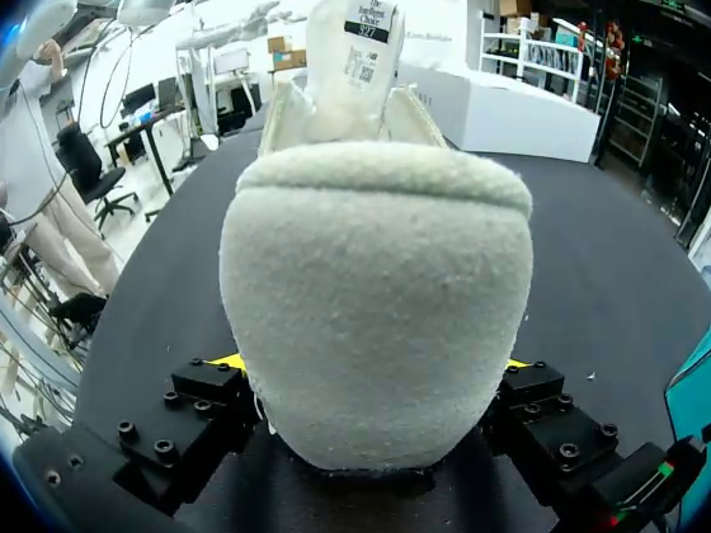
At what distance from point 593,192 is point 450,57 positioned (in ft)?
15.46

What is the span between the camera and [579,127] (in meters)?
0.28

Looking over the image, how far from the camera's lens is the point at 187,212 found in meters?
0.25

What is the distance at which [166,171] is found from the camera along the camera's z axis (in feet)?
5.27

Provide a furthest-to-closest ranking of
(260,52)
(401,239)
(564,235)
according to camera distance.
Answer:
1. (260,52)
2. (564,235)
3. (401,239)

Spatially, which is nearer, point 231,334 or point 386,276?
point 386,276

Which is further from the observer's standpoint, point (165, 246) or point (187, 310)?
point (165, 246)

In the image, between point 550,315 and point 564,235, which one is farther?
point 564,235

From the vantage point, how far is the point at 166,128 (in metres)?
1.70

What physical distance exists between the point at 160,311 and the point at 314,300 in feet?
0.58

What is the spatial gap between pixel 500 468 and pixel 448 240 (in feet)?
0.38

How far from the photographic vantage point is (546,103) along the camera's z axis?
0.853 ft

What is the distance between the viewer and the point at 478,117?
0.935 feet

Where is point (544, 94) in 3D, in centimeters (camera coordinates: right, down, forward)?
(39.5, -36.2, 37.6)

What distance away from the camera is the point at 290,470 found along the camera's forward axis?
0.09 meters

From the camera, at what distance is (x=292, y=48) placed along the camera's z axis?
9.634 feet

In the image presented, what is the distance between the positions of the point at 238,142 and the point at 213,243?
0.29 m

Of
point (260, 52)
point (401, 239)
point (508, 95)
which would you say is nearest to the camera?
point (401, 239)

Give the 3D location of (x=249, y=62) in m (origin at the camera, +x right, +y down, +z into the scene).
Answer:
(-1.755, -3.200, 3.126)

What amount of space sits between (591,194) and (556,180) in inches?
2.25

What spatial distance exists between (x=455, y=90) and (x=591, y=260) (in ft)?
0.92

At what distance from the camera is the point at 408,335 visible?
1.90 inches

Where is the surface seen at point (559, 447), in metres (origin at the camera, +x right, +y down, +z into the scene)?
(0.047, 0.044, 0.039)
